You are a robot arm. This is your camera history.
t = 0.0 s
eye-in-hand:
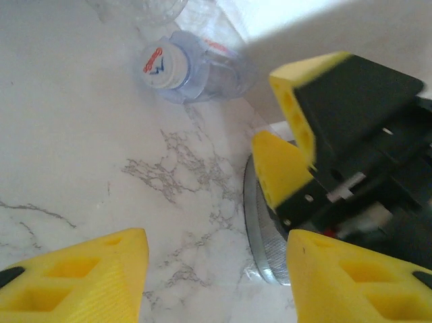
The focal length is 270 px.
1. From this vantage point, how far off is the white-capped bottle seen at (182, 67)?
Somewhere near 180 millimetres.
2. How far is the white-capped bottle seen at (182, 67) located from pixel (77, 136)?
Somewhere around 81 millimetres.
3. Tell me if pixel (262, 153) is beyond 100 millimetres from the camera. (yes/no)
yes
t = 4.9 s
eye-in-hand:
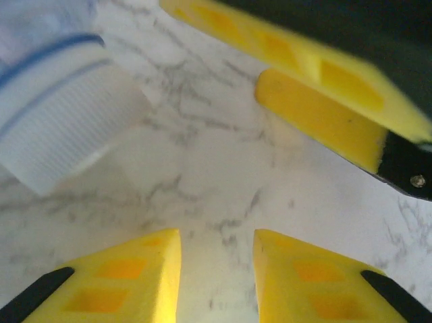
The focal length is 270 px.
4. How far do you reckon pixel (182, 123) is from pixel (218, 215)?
Estimated: 40 millimetres.
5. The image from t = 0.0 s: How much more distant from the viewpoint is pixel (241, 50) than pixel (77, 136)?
Looks like 174 millimetres.
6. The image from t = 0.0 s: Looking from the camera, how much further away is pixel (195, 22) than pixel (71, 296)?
220 millimetres more distance.
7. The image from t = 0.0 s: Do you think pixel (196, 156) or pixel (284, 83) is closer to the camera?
I'd say pixel (284, 83).
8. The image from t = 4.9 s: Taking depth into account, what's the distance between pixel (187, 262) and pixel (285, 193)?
The distance is about 58 millimetres.
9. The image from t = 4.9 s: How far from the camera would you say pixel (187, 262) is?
It's 98 millimetres away.
